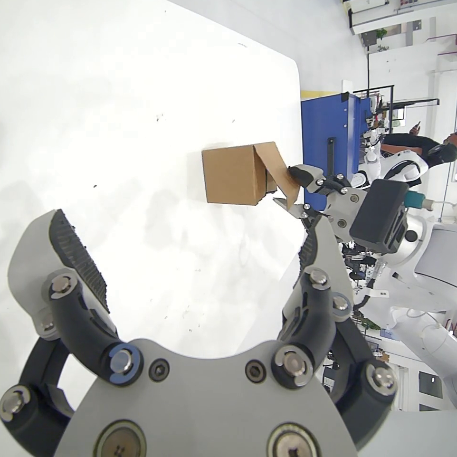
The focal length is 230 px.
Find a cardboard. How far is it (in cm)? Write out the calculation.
Location: (238, 176)
Opposite edges: (205, 183), (288, 173)
Size in the image = sqrt((288 - 205)^2 + (183 - 173)^2) = 84 px
True size: about 12.3 cm
Distance from the camera = focal length * true size / size in the image = 230 * 12.3 / 84 = 33.7 cm
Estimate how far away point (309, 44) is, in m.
3.070
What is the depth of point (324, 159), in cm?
78.8
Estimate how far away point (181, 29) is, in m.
0.283
